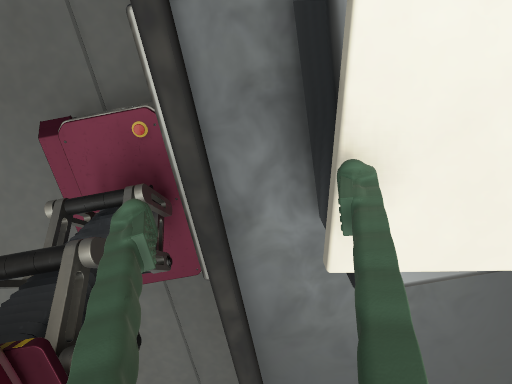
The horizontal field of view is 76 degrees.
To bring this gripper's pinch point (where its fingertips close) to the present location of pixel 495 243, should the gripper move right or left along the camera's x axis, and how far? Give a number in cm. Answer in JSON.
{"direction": "right", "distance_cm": 15.4}

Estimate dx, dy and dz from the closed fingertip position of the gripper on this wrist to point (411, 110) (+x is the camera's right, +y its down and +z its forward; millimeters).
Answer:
(87, -47, -3)

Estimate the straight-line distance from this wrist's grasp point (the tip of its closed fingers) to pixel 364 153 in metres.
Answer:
0.070

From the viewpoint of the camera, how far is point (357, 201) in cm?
13.0

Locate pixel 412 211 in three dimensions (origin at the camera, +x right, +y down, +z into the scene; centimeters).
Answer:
(9.2, 1.2, 19.2)

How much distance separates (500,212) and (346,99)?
0.119 metres

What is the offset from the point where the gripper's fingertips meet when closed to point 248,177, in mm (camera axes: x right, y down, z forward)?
(-2, -19, 161)

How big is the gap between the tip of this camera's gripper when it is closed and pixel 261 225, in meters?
0.185

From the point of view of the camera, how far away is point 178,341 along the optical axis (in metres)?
1.634

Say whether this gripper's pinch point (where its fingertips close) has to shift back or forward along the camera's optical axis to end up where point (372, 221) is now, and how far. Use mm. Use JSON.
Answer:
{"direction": "back", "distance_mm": 60}

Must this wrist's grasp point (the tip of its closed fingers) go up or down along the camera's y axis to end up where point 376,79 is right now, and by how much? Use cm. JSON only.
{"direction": "up", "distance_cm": 6.1}

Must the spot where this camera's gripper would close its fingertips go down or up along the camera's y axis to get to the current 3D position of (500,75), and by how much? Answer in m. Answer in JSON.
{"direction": "up", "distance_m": 0.063}

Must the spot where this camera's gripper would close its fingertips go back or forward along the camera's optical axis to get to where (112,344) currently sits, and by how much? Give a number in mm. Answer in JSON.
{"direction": "back", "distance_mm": 92}

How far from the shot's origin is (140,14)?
25.7cm

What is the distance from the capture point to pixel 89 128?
97.6 centimetres

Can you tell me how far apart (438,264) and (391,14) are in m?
0.149

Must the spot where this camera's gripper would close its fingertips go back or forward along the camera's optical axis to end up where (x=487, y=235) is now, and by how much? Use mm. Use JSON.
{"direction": "forward", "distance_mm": 26}

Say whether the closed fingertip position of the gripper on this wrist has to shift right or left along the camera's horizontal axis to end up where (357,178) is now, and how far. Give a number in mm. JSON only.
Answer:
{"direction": "right", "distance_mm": 52}

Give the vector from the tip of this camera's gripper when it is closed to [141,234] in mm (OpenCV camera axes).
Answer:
(-42, 14, -37)

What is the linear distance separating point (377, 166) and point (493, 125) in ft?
0.210
